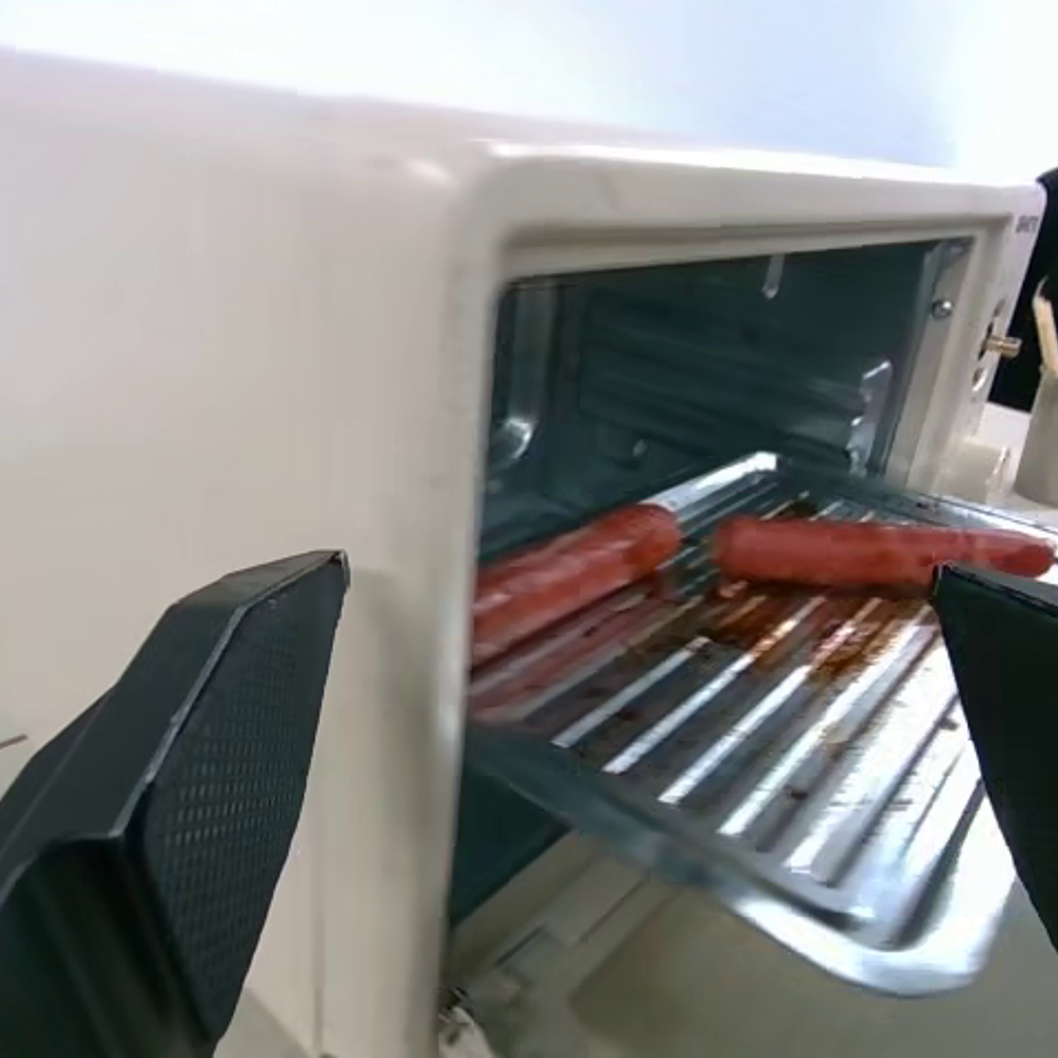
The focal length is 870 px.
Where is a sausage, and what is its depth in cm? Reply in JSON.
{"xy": [532, 589], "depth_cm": 22.6}
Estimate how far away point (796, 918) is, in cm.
13.4
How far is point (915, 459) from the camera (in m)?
0.35
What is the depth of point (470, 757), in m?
0.16
